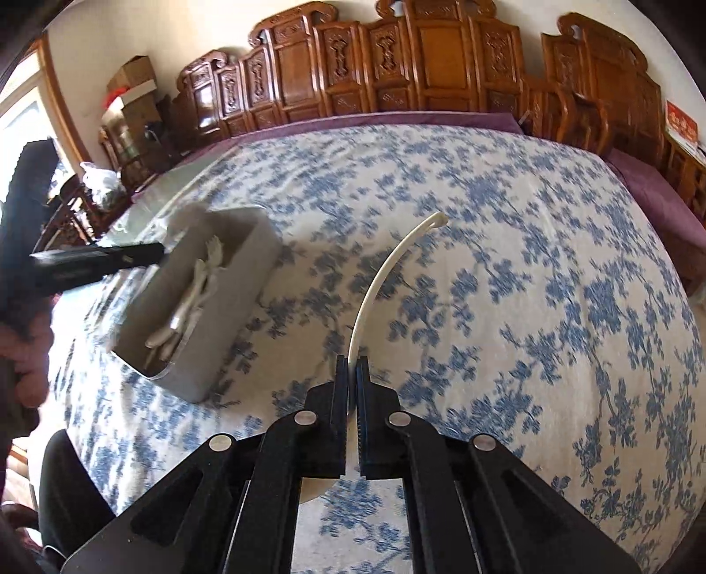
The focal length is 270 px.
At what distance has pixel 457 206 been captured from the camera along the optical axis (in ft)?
0.95

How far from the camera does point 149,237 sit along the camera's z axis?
44.2 cm

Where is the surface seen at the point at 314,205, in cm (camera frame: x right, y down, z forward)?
(-5.0, -12.4, 34.9)

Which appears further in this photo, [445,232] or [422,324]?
[445,232]

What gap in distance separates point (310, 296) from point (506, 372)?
0.18 metres

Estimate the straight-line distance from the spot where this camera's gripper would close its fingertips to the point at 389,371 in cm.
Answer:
7.1

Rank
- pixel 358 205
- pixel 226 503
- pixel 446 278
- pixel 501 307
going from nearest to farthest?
pixel 226 503 < pixel 501 307 < pixel 446 278 < pixel 358 205

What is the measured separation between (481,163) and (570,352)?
32.3 cm

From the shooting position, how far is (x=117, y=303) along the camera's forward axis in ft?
1.08

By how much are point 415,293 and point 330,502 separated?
17.9cm

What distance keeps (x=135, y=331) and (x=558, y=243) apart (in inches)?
18.71

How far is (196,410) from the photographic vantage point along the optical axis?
197 millimetres

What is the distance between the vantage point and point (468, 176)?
0.34m

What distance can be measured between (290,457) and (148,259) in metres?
0.20

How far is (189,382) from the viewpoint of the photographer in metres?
0.18

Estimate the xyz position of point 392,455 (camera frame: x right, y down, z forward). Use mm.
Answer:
(12, 45, 68)

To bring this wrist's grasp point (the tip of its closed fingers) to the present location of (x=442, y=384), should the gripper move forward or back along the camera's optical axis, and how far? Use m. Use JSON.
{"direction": "forward", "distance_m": 0.049}

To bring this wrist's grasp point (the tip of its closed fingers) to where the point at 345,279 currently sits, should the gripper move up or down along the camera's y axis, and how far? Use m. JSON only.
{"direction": "up", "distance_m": 0.054}

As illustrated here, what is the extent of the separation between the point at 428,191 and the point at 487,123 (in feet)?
2.54

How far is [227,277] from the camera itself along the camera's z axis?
0.22 m

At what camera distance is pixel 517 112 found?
778 millimetres

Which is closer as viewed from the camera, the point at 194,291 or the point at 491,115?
the point at 194,291

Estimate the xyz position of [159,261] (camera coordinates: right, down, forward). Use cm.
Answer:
(-15.8, -3.0, 18.2)

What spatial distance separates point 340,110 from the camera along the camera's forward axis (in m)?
1.07

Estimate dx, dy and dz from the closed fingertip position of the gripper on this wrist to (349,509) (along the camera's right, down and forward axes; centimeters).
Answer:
(-0.3, 9.9, 0.6)

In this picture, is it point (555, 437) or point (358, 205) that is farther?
point (358, 205)

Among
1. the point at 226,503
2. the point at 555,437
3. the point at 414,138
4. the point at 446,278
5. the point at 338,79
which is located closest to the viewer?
the point at 226,503
